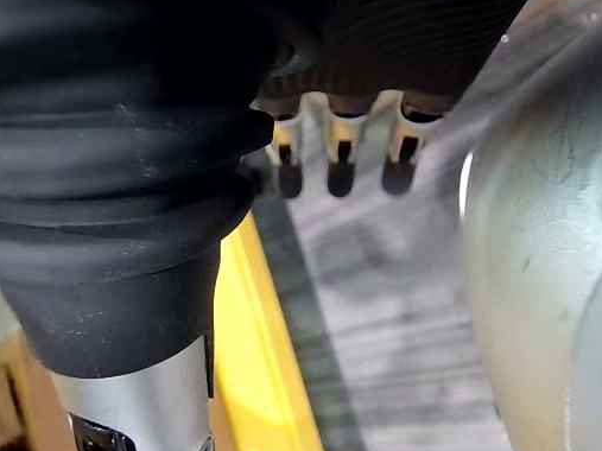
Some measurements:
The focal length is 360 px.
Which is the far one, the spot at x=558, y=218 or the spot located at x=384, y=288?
the spot located at x=384, y=288
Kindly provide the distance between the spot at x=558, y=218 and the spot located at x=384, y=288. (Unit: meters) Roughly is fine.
0.56 meters
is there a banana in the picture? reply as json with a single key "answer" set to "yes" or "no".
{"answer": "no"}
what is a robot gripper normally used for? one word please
grasping
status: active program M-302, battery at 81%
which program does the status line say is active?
program M-302
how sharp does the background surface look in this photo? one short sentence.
the grey surface in the background looks blurry and out of focus.
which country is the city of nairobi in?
it's in kenya
